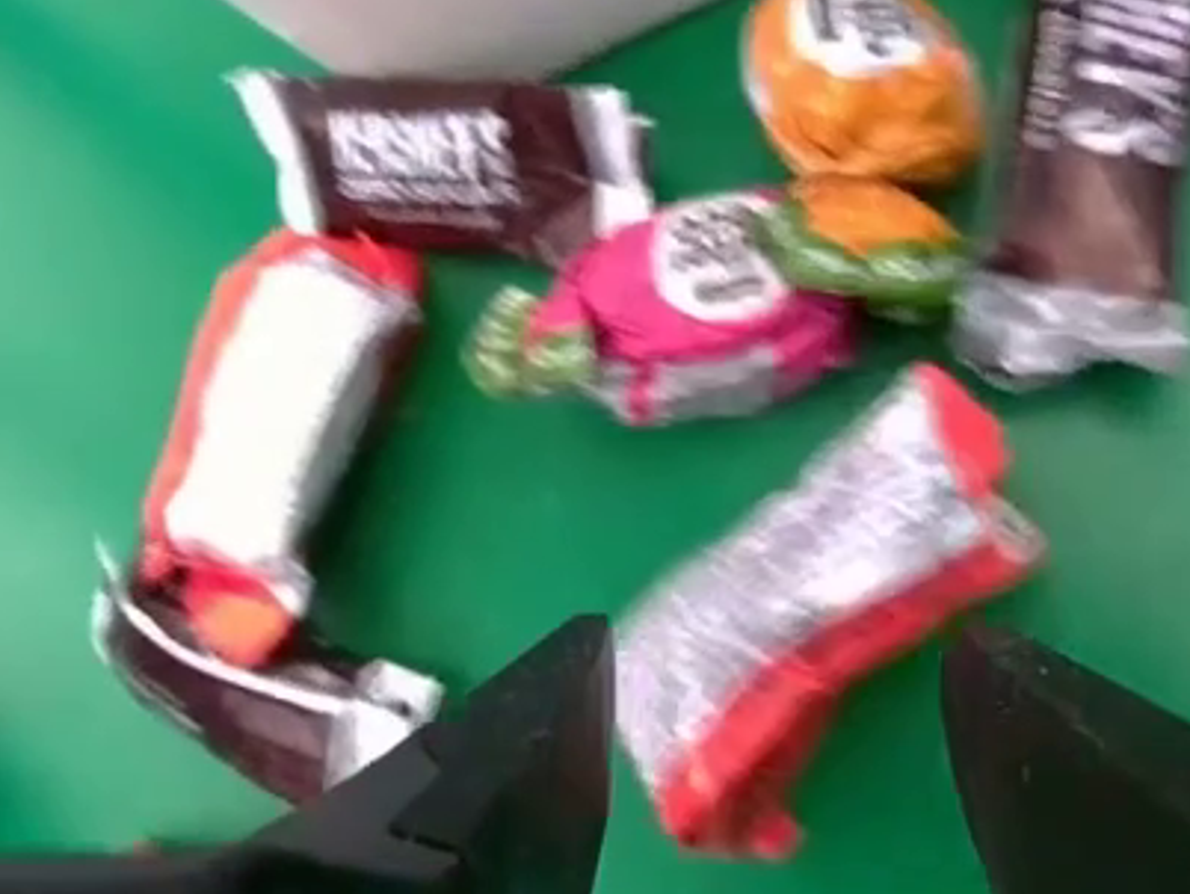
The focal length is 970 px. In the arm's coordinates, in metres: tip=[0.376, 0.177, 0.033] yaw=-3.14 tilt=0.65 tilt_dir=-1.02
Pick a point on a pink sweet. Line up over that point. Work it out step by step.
Pink sweet: at (676, 306)
Where the gripper would land: (795, 663)
Error right in the picture: about -0.017 m
Error up in the picture: about 0.049 m
Picture right, in the arm's axes = (cos(yaw), sin(yaw)) = (cos(-3.14), sin(-3.14)) = (-1.000, -0.002)
Picture up, in the arm's axes = (-sin(yaw), cos(yaw)) = (0.002, -1.000)
Move = error right * picture right + error up * picture up = -0.017 * (-1.000, -0.002) + 0.049 * (0.002, -1.000) = (0.017, -0.049) m
New position = tip + move = (0.376, 0.177) + (0.017, -0.049) = (0.393, 0.128) m
Distance to move = sqrt(0.017^2 + (-0.049)^2) = 0.052 m
Already lined up (within 0.02 m)? 0.052 >= 0.02, so no
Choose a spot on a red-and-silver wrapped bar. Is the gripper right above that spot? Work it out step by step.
Red-and-silver wrapped bar: at (821, 599)
Where the gripper would land: (795, 663)
Error right in the picture: about 0.004 m
Error up in the picture: about 0.008 m
Picture right, in the arm's axes = (cos(yaw), sin(yaw)) = (cos(-3.14), sin(-3.14)) = (-1.000, -0.002)
Picture up, in the arm's axes = (-sin(yaw), cos(yaw)) = (0.002, -1.000)
Move = error right * picture right + error up * picture up = 0.004 * (-1.000, -0.002) + 0.008 * (0.002, -1.000) = (-0.004, -0.008) m
New position = tip + move = (0.376, 0.177) + (-0.004, -0.008) = (0.372, 0.169) m
Distance to move = sqrt((-0.004)^2 + (-0.008)^2) = 0.009 m
Lined up (within 0.02 m)? 0.009 < 0.02, so yes
